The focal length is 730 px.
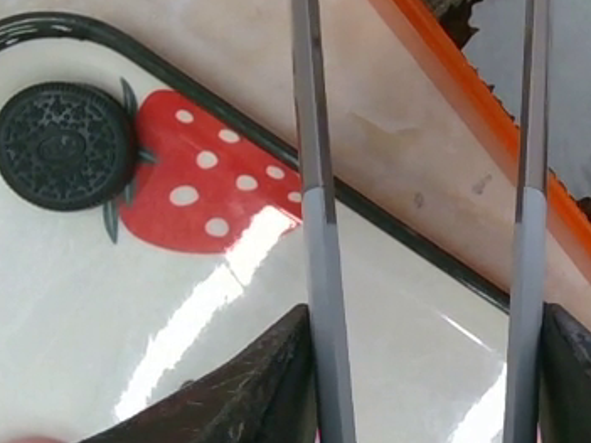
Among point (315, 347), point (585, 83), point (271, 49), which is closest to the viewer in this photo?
point (315, 347)

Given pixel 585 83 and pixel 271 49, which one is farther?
pixel 271 49

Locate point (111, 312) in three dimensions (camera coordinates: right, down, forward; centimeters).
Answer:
(-6.5, 3.3, 28.8)

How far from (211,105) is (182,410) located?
18.1cm

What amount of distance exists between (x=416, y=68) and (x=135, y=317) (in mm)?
141

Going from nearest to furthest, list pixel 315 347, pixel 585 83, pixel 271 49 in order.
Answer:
pixel 315 347, pixel 585 83, pixel 271 49

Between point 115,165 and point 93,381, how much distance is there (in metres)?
0.082

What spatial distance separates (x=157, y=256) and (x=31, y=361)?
0.195ft

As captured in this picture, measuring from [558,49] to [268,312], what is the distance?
147 millimetres

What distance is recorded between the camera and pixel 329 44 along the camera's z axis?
27.6 cm

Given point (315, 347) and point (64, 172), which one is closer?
point (315, 347)

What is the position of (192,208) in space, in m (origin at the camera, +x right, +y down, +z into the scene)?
(-0.036, -0.005, 0.282)

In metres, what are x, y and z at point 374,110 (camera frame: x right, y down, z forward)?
(0.031, -0.042, 0.277)

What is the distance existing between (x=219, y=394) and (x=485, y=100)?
0.514 ft

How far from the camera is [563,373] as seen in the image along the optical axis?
0.108m

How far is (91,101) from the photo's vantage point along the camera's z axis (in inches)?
10.68

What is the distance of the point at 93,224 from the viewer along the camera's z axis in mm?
285

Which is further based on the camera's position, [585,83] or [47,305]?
[47,305]

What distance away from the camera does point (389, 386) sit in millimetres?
283

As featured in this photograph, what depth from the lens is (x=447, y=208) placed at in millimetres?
278

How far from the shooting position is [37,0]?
28.3cm

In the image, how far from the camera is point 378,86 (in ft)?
0.908

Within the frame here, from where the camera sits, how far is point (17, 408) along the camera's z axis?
0.294 meters
